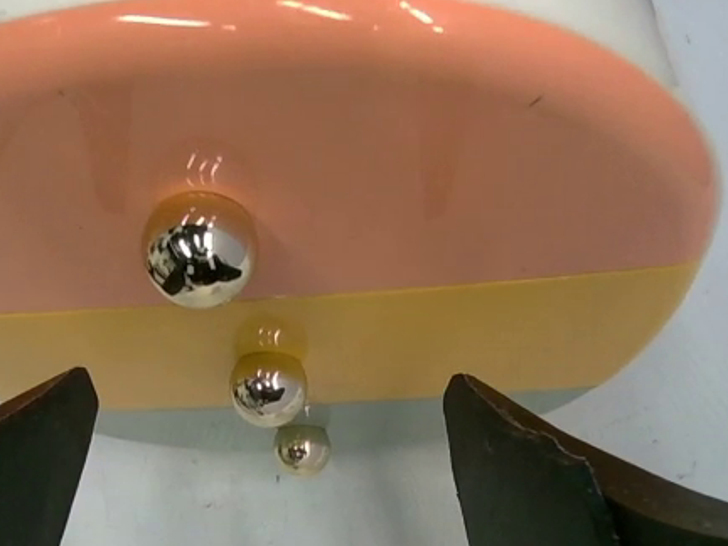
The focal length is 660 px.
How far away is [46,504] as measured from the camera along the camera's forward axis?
0.382 feet

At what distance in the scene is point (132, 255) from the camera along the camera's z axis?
0.464 feet

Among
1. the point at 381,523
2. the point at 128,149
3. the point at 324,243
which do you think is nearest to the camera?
the point at 128,149

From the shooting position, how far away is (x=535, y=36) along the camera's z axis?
0.11 m

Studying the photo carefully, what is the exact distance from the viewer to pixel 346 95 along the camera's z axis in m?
0.11

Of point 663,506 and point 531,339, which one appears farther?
point 531,339

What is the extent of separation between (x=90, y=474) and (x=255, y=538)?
92 mm

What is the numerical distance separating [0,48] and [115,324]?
0.09 m

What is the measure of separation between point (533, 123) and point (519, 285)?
0.180 feet

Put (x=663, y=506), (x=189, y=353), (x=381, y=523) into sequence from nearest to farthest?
(x=663, y=506) < (x=189, y=353) < (x=381, y=523)

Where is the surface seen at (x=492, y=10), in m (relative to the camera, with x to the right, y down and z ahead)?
(0.019, -0.039, 0.103)

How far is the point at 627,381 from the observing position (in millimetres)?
323

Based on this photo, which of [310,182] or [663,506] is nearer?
[663,506]

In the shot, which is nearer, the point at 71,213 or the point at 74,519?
the point at 71,213

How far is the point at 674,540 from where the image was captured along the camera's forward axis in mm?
66

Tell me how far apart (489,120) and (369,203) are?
0.03 meters

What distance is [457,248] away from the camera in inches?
5.76

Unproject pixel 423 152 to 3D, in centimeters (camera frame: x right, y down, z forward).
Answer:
(1.0, -2.1, 11.9)

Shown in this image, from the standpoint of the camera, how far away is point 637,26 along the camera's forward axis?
127 millimetres

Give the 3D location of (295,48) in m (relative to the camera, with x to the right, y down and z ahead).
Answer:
(-0.010, -0.033, 0.100)

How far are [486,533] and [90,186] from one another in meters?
0.10

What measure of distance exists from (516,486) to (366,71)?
6.9cm

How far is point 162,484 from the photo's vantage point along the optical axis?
0.31 m
